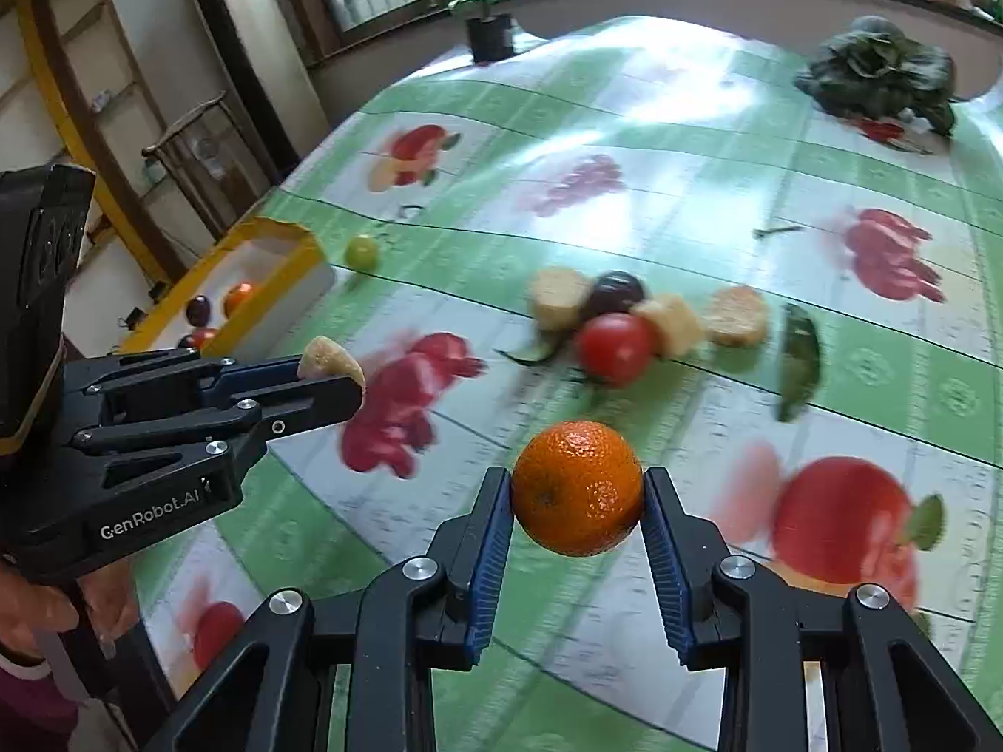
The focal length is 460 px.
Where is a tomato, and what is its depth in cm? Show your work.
Position in the image: (615, 346)
Edge pixels: (579, 332), (649, 361)
Size in pixels = √((649 − 579)² + (361 − 332)²) = 76 px
Physical size ≈ 3.1 cm
Depth = focal length × physical size / size in pixels = 460 × 3.1 / 76 = 18.8 cm
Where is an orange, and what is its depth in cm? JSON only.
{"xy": [578, 476], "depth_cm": 10.5}
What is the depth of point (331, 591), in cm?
15.9
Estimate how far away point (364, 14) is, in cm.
146.4
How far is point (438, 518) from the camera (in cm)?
17.4
